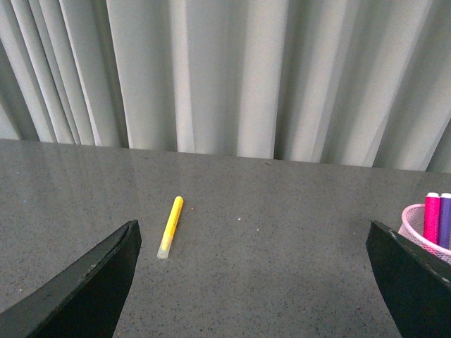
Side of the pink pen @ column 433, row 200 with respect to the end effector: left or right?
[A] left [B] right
B
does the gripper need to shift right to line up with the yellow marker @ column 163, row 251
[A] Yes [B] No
B
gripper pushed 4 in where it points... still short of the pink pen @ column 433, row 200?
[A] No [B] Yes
B
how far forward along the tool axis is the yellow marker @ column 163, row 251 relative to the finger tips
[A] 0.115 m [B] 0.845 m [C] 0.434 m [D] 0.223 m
D
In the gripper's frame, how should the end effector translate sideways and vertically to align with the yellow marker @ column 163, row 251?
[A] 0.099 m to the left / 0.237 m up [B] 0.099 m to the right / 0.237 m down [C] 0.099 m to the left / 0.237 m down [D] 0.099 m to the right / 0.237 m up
C
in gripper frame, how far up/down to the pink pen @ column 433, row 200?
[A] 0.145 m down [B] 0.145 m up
A
